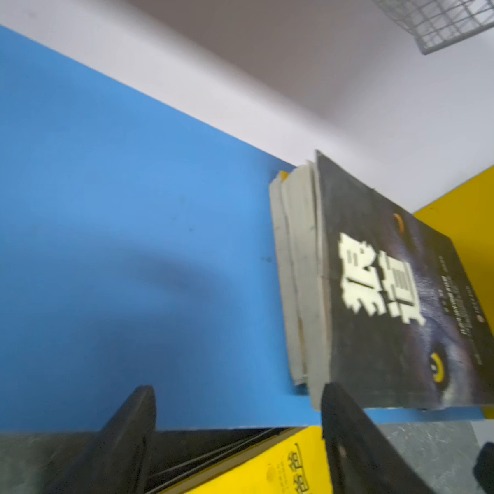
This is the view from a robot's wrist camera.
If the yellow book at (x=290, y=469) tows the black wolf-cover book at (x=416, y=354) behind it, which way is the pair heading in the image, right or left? left
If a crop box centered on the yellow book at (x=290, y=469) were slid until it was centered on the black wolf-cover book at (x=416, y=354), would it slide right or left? right
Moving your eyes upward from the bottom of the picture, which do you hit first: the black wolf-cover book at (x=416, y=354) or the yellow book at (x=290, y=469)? the yellow book
